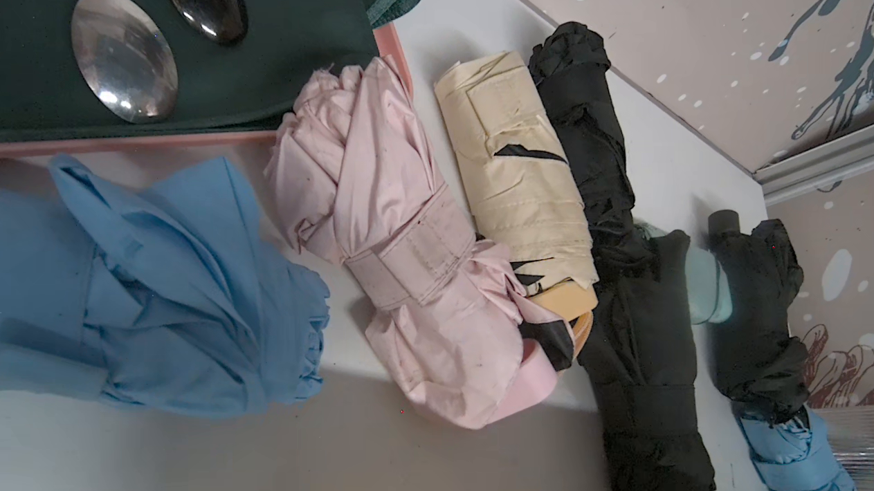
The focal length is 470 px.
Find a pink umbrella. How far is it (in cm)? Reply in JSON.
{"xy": [394, 241], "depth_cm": 20.6}
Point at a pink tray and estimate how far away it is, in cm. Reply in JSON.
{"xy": [34, 144], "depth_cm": 17.4}
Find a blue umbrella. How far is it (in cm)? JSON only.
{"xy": [68, 285], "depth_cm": 13.9}
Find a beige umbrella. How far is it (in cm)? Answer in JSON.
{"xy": [518, 171], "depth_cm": 28.5}
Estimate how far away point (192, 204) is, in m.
0.146
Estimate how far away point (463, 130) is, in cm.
29.4
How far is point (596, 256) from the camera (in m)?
0.338
